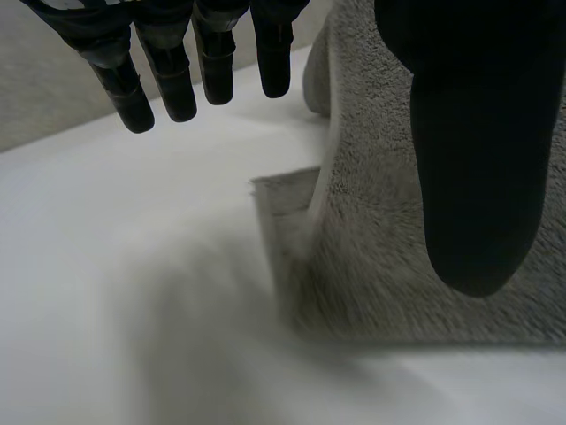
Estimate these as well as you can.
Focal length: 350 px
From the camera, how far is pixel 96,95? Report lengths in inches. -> 26.0 in
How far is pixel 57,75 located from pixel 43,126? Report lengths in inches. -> 3.7 in
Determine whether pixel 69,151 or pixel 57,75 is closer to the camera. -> Pixel 69,151
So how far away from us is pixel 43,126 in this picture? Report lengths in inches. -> 24.5 in
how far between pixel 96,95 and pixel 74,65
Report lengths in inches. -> 2.3 in
